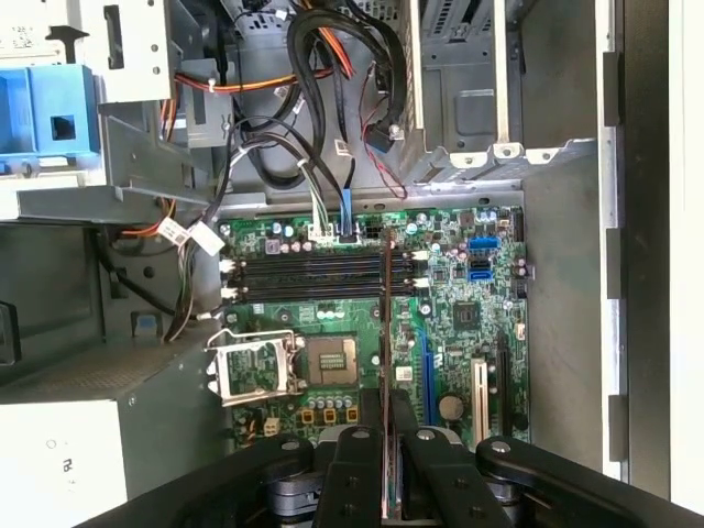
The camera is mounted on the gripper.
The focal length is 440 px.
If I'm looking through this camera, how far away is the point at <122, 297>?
362 millimetres
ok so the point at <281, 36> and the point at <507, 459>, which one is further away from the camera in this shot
the point at <281, 36>
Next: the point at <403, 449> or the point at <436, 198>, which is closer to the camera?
the point at <403, 449>
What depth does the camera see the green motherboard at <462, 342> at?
349 millimetres
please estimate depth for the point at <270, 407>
359 millimetres
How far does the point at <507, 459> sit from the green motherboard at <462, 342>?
253 millimetres
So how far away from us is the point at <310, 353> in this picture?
352 millimetres
